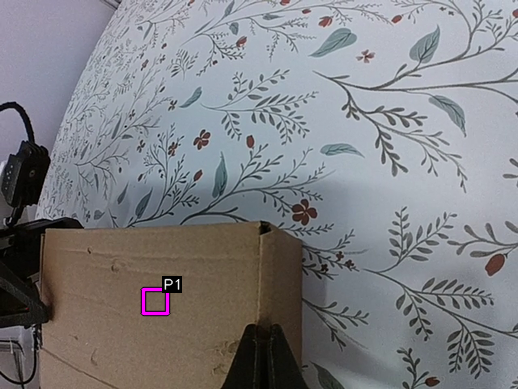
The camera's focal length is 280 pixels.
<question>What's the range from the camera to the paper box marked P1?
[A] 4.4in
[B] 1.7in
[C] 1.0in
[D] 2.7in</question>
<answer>[A] 4.4in</answer>
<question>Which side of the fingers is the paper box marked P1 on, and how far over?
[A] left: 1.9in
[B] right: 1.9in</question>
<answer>[A] left: 1.9in</answer>
